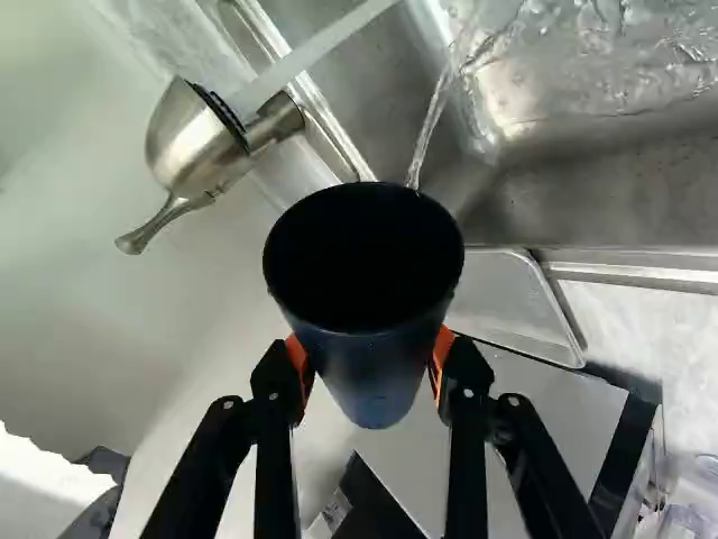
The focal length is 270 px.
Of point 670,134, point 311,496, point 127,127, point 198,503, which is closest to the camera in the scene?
point 198,503

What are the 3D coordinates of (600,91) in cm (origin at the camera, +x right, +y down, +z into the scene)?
(27.7, -22.9, 31.2)

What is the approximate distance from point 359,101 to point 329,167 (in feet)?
0.339

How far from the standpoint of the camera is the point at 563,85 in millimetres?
333

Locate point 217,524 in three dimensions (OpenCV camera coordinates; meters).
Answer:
(-0.057, 0.091, 0.098)

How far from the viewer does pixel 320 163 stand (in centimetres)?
45.6

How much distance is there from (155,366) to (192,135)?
1.325ft

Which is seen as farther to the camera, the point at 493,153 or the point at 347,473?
the point at 347,473

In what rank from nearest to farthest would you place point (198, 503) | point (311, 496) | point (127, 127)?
point (198, 503)
point (127, 127)
point (311, 496)

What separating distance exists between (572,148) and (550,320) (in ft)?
0.755

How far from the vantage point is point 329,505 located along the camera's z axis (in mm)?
488

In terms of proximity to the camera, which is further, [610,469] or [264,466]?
[610,469]

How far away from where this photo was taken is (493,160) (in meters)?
0.430

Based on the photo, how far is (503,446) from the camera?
0.113 meters

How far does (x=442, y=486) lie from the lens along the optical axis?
14.79 inches

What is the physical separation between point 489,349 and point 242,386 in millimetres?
443

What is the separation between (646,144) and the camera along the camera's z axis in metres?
0.282

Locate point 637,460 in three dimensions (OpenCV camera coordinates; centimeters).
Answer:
(29.3, 19.5, 28.2)

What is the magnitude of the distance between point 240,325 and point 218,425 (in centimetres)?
38.4

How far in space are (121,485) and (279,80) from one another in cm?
52.0

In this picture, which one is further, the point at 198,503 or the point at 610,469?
the point at 610,469

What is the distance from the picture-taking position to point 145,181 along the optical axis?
1.220 ft

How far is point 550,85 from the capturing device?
0.341 meters
